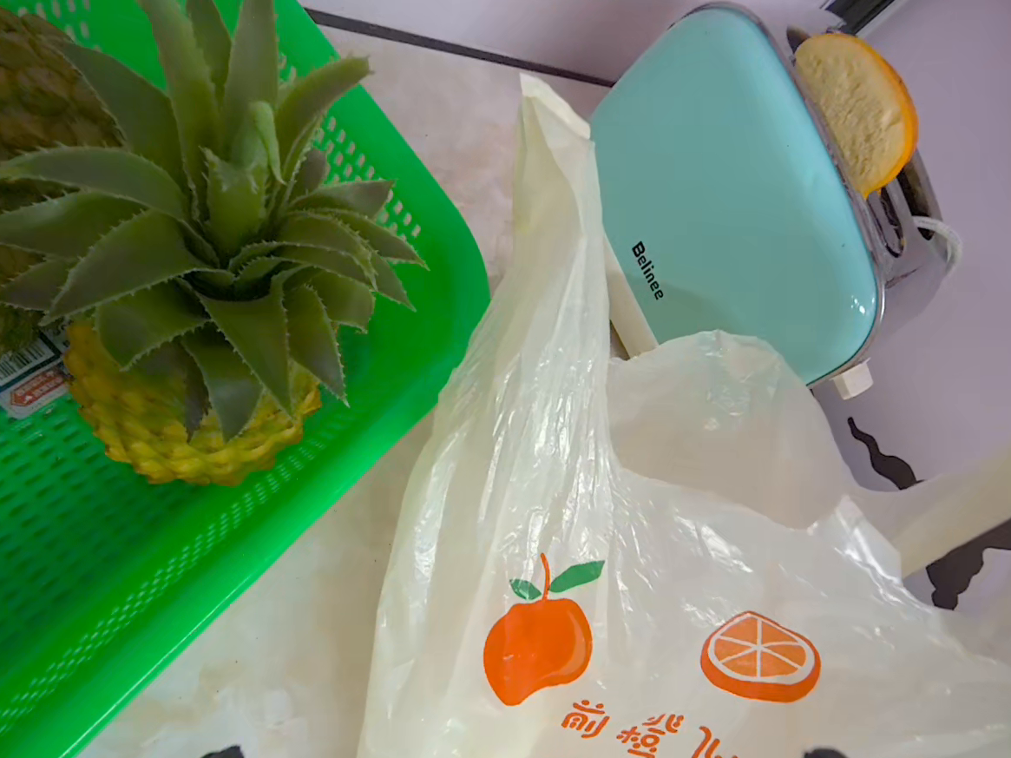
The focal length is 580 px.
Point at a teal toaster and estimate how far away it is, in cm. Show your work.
Position in the image: (747, 238)
Endpoints: (600, 105), (874, 342)
Size in pixels = √((874 − 600)² + (342 − 105)²) = 362 px
True size ≈ 24.9 cm
Depth = focal length × true size / size in pixels = 580 × 24.9 / 362 = 39.9 cm
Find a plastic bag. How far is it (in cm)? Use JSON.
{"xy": [649, 611], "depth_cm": 24.5}
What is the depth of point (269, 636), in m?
0.307
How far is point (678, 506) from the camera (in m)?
0.230
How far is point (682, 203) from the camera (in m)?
0.413
